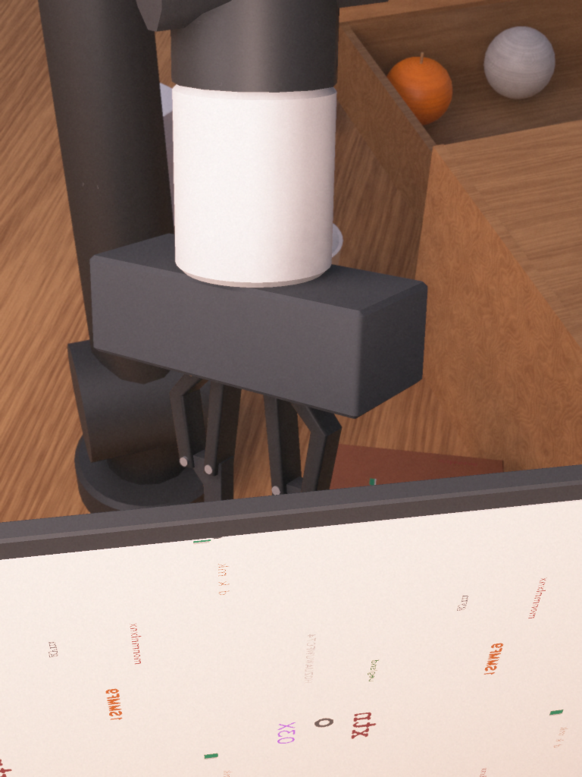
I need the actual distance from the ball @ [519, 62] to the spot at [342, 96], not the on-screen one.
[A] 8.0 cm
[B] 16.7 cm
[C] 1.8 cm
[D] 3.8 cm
[B]
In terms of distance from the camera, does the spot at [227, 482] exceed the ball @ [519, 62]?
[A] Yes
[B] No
[B]
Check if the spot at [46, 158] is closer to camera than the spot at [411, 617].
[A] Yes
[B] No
[B]
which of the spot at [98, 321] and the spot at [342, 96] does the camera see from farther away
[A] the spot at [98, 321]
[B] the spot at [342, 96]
[B]
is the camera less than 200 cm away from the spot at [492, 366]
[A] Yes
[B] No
[A]
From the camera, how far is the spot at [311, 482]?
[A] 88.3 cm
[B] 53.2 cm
[B]
